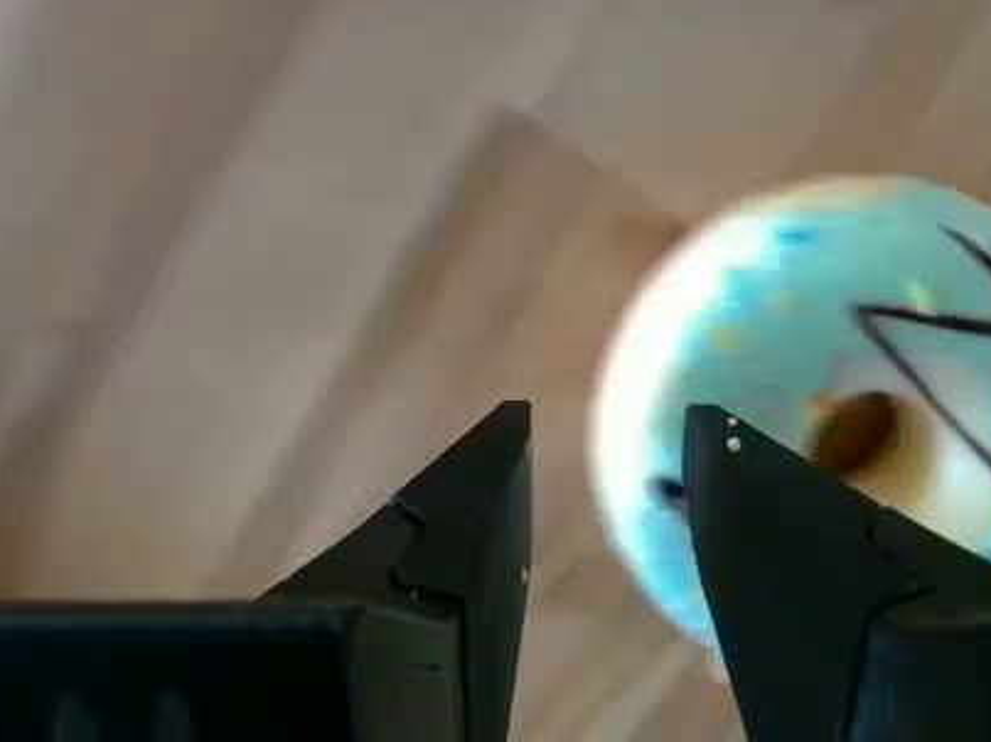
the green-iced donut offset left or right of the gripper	0.039 m to the right
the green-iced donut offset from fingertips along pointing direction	0.013 m
